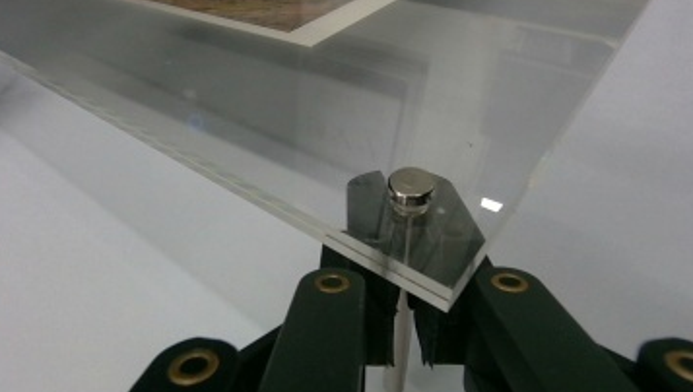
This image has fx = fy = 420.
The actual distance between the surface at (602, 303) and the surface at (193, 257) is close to 13.6 cm.
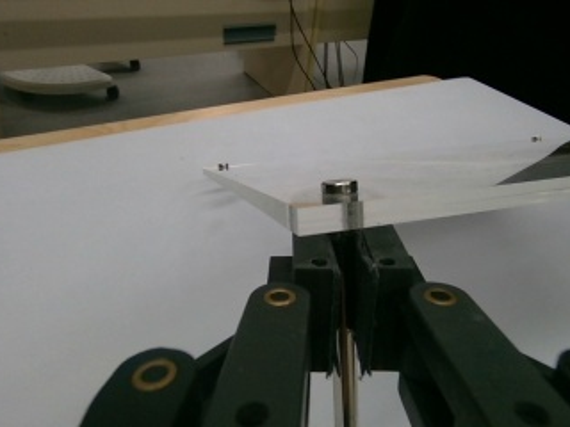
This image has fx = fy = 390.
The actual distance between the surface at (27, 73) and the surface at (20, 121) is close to 22.8 cm.
